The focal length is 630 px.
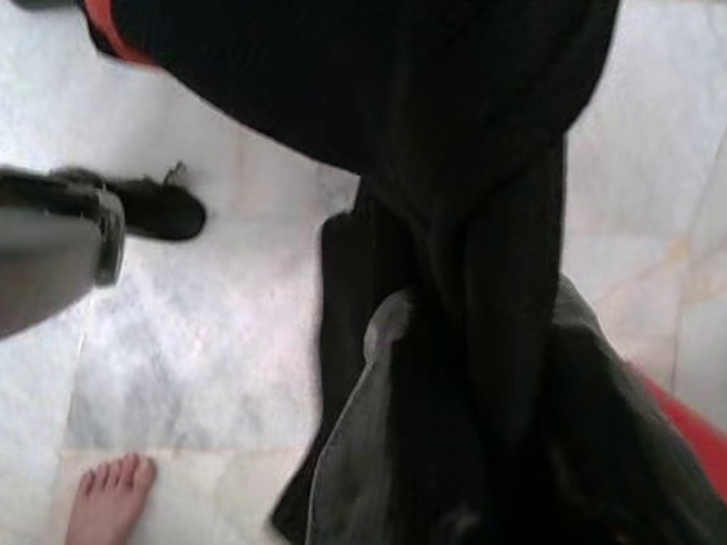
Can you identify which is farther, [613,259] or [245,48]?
[613,259]

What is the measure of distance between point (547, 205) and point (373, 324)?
0.03 meters

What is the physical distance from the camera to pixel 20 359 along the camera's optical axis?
0.72 m

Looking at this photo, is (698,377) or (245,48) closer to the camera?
(245,48)

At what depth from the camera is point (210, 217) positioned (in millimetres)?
739

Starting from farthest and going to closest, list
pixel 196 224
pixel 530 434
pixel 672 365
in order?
pixel 672 365, pixel 196 224, pixel 530 434

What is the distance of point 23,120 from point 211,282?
0.889ft

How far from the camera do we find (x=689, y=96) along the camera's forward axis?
0.78 metres

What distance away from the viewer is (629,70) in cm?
77.1

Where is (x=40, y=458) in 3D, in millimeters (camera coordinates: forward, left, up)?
(749, 389, -224)

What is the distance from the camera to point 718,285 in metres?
0.82

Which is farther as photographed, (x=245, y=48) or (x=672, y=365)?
(x=672, y=365)

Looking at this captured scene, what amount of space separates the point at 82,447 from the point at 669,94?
0.86 meters

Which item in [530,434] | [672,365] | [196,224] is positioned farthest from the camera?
[672,365]

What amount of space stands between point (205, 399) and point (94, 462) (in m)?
0.15

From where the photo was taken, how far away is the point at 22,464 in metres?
0.75

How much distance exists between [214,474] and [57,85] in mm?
501

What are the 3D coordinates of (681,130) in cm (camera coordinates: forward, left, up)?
(78.8, -41.2, 18.4)

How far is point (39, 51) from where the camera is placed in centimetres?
67.7

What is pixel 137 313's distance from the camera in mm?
736

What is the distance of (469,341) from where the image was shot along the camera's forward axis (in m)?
0.06

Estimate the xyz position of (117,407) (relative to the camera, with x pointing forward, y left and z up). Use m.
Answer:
(0.753, 0.298, -0.163)

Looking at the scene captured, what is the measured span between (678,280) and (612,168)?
0.589ft
